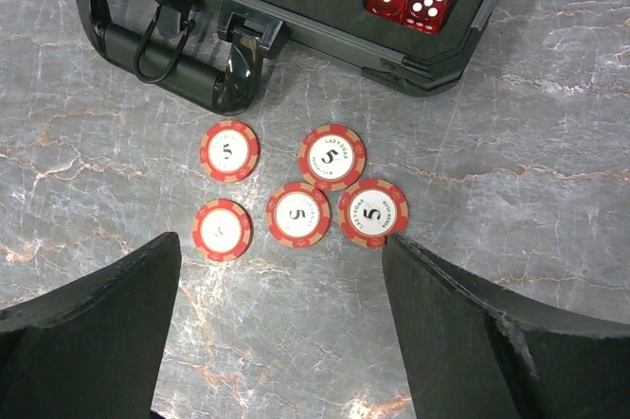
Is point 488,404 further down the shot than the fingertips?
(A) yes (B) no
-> A
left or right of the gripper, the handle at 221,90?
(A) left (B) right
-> A
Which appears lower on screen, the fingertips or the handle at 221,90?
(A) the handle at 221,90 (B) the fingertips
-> B
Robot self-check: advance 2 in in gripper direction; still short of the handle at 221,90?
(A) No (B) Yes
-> B
